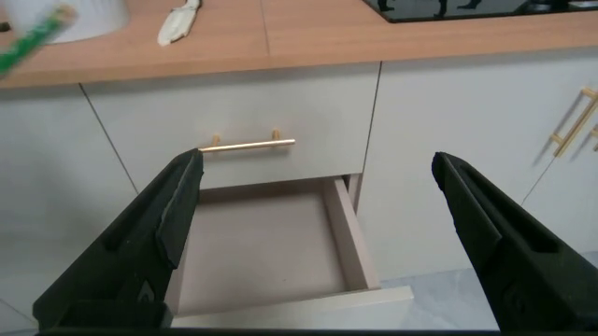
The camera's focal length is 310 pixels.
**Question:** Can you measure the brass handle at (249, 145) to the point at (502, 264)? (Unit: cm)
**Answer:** 33.0 cm or so.

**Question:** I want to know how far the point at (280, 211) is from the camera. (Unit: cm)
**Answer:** Somewhere near 58.7 cm.

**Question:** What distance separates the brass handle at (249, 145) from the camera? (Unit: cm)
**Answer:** Maybe 38.8 cm.

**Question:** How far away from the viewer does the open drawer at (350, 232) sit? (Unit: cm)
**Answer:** Estimated at 43.7 cm.

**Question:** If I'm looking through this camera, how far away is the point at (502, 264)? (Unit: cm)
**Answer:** Maybe 8.2 cm.

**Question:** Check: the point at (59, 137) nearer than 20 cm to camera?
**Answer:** no

